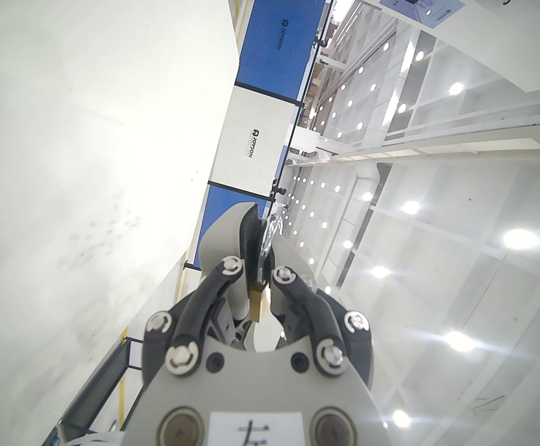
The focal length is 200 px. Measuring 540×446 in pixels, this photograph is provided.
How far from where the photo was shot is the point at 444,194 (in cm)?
618.7

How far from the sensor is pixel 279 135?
10.131 ft

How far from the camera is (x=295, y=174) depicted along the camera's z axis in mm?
11146

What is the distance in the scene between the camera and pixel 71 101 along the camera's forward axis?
126 millimetres

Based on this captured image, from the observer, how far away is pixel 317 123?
35.060 ft

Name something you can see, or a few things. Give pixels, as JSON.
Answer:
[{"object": "silver shackle", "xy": [271, 229]}]

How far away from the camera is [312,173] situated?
35.132 ft

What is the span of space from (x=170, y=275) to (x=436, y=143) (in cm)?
781.7

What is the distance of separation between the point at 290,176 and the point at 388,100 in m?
5.473

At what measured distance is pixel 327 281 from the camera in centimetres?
953.5

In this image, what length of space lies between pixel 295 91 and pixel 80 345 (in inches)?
135.38

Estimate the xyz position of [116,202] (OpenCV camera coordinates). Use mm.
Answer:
(-159, -23, 214)

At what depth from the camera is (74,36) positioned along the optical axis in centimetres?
10.9

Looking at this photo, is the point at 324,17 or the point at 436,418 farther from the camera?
the point at 436,418

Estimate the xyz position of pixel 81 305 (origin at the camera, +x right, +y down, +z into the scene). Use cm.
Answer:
(-19.5, 8.8, 20.5)

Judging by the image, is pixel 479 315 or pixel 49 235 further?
pixel 479 315

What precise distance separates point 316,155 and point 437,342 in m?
8.873

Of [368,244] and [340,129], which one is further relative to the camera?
[340,129]
